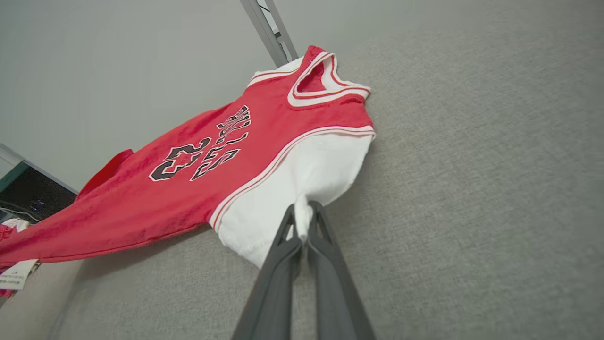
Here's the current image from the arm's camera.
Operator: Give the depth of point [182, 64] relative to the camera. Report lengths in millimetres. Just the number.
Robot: 650
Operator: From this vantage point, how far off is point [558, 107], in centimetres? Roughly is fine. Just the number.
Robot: 14
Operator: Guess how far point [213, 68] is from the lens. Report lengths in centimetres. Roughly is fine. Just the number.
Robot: 66
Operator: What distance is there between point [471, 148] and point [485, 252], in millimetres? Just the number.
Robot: 71
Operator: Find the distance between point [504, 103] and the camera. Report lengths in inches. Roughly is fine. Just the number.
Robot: 6
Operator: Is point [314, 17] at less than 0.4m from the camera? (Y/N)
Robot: N.
